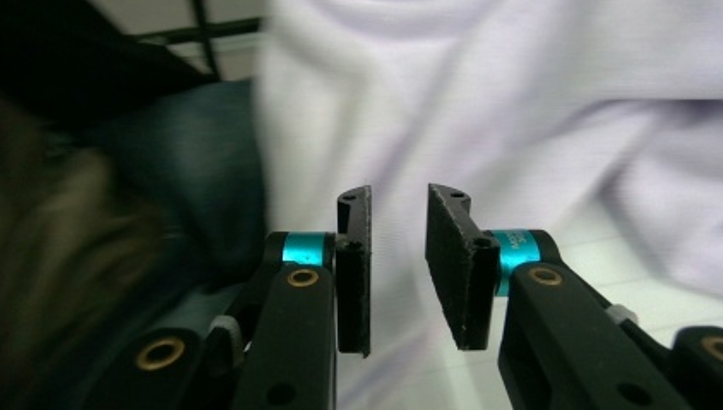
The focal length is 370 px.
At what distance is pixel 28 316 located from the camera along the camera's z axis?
0.719 ft

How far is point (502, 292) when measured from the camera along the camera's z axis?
8.2cm

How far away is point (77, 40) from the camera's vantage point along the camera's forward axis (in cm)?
28.8

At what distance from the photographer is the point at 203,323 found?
271 mm

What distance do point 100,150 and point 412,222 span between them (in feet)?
0.96

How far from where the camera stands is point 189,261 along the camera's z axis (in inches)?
11.80

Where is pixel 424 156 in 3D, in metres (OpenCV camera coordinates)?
(0.033, -0.025, 0.195)

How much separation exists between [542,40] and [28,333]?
1.165ft

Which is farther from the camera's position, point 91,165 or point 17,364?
point 91,165

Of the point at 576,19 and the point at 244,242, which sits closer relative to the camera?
the point at 576,19

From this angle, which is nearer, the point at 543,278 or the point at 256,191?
the point at 543,278

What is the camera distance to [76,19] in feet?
0.95

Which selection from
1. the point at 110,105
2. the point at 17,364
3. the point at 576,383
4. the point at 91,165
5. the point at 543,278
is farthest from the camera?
the point at 110,105

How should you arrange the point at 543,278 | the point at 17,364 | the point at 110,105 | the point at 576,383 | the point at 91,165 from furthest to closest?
the point at 110,105 → the point at 91,165 → the point at 17,364 → the point at 543,278 → the point at 576,383

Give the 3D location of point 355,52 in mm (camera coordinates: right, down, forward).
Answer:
(-4, -95, 232)

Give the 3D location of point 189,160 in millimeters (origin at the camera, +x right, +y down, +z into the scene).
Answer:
(-148, -38, 318)

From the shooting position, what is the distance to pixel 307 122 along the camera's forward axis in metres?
0.21

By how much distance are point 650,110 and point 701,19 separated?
2.84 inches

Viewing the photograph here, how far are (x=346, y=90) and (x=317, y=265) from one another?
0.523 ft

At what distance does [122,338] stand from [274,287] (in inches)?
9.88

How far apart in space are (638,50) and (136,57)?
380mm

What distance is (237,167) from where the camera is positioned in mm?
319

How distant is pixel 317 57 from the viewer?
9.35 inches
